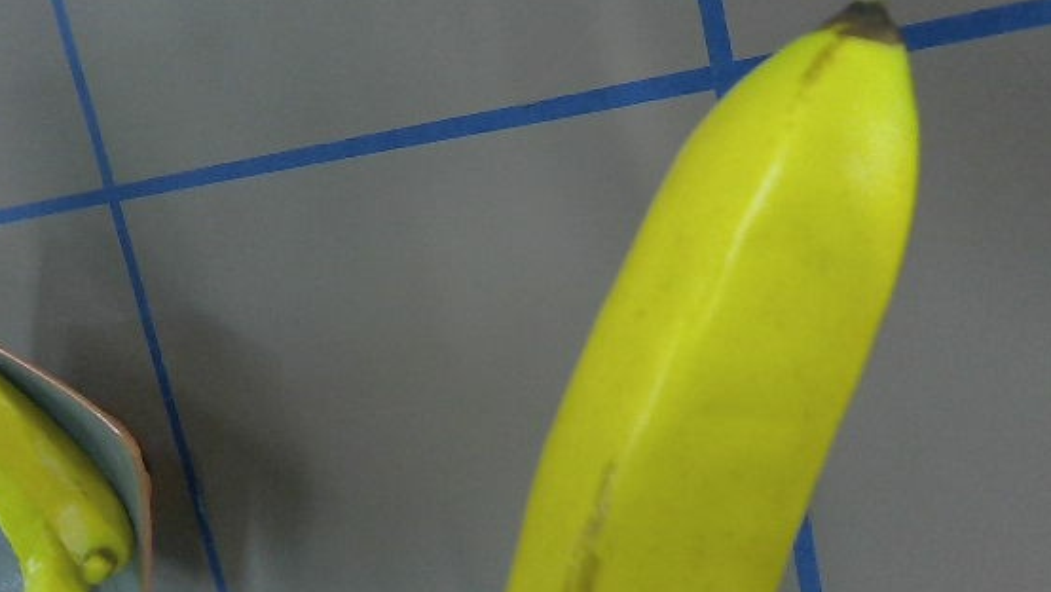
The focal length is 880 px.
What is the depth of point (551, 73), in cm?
40.3
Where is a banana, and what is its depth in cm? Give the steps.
Pixel: (723, 357)
Edges: (602, 305), (851, 396)
Apparent span = sqrt((851 - 602)^2 + (396 - 305)^2) = 265 px
True span: about 3.8 cm
Depth = focal length * true span / apparent span = 880 * 3.8 / 265 = 12.6 cm
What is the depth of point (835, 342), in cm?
12.1
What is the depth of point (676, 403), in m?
0.120
